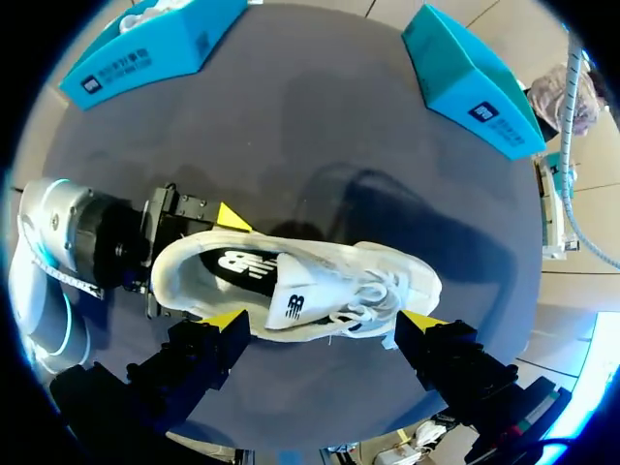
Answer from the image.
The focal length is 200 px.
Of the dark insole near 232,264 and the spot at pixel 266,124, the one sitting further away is the spot at pixel 266,124.
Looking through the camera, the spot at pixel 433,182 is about 0.281 m away.
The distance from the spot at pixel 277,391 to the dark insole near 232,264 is 0.190 m.
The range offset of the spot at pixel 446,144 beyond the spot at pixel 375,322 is 0.133 m.
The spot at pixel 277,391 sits 0.215 m from the camera.
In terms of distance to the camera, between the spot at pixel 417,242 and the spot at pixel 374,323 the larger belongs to the spot at pixel 417,242.
